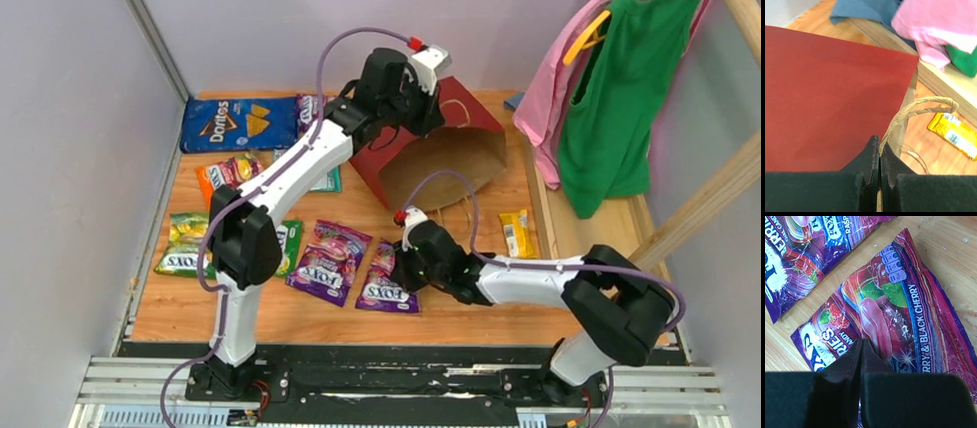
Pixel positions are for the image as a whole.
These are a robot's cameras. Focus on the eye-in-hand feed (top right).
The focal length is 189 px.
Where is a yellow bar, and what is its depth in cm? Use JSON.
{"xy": [957, 136], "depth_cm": 40.6}
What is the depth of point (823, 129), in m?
0.209
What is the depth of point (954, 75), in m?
0.464
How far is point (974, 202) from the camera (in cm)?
3.1
